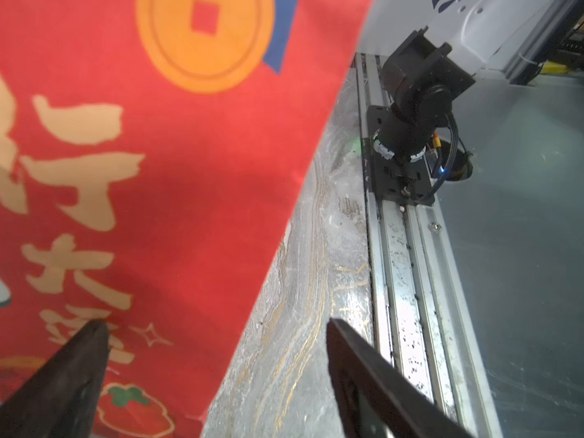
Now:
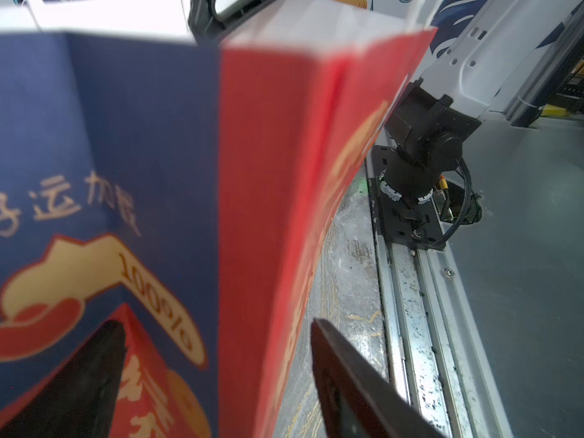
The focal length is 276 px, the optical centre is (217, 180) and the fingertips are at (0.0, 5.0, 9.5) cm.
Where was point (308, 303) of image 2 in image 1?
[298, 256]
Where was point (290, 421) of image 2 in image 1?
[278, 361]
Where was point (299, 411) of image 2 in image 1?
[287, 352]
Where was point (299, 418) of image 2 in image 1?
[287, 358]
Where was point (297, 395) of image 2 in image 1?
[285, 339]
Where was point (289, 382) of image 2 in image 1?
[277, 327]
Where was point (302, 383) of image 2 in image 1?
[290, 328]
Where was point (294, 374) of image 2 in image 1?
[283, 320]
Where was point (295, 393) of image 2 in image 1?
[283, 336]
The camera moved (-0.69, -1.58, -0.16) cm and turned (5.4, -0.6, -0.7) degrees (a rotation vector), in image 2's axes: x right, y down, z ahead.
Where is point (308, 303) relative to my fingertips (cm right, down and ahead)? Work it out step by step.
Same point in image 1: (298, 256)
Lens distortion: small, but non-square pixels can throw off triangulation
Estimated depth ≈ 31.7 cm
Right of the camera ≈ 10.5 cm
Down from the camera ≈ 13.3 cm
From the fingertips = (right, down, depth) - fingertips = (10.5, 13.3, 31.7) - (0.0, 5.0, 9.5) = (10.5, 8.3, 22.2) cm
Would closing now pinch that exact spot? no
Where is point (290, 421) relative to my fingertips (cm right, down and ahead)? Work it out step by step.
Same point in image 1: (278, 361)
Lens distortion: small, but non-square pixels can throw off triangulation
Estimated depth ≈ 24.4 cm
Right of the camera ≈ 6.5 cm
Down from the camera ≈ 20.1 cm
From the fingertips = (right, down, depth) - fingertips = (6.5, 20.1, 24.4) - (0.0, 5.0, 9.5) = (6.5, 15.1, 14.9) cm
Would closing now pinch that exact spot? no
